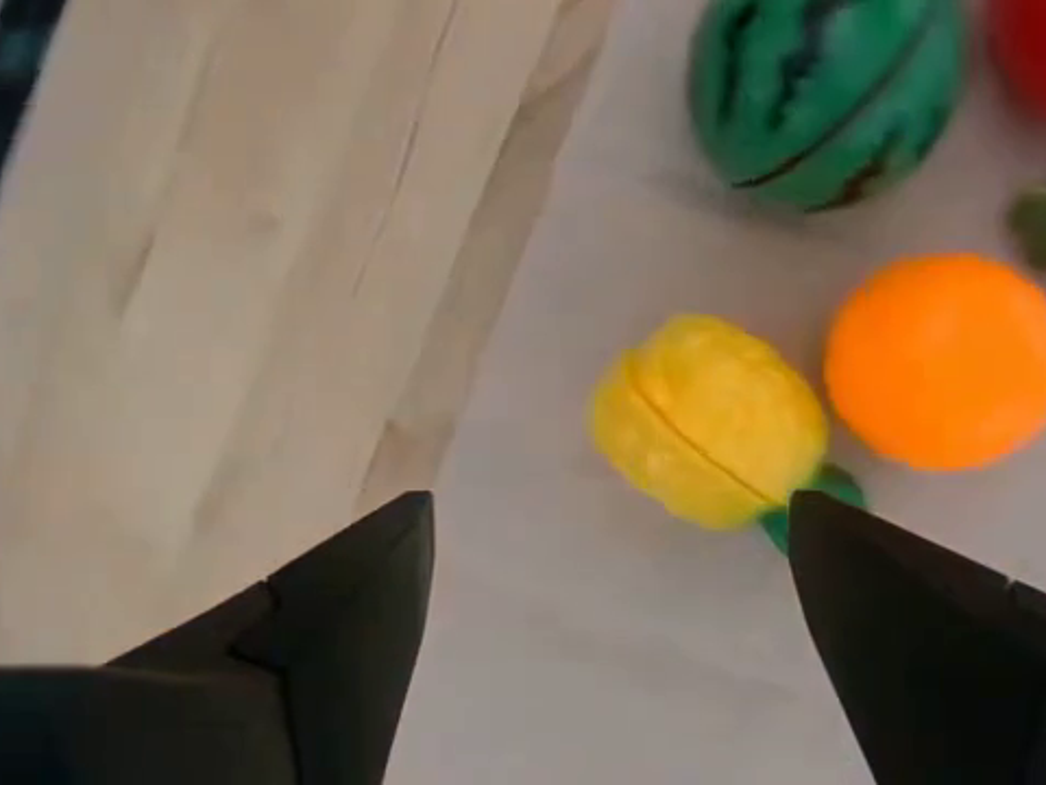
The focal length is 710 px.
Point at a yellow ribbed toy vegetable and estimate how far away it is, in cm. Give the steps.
Position in the image: (707, 421)
Opposite edges: (644, 491), (779, 355)
Span in the image = √((779 - 644)² + (491 - 355)²) = 192 px
True span ≈ 4.5 cm
Depth = focal length × true span / span in the image = 710 × 4.5 / 192 = 16.6 cm
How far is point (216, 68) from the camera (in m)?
0.220
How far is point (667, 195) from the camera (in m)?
0.203
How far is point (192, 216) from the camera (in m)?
0.222
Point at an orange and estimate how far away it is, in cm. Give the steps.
Position in the image: (949, 336)
Opposite edges: (940, 255), (953, 470)
Span in the image = √((953 - 940)² + (470 - 255)²) = 215 px
True span ≈ 5.0 cm
Depth = focal length × true span / span in the image = 710 × 5.0 / 215 = 16.5 cm
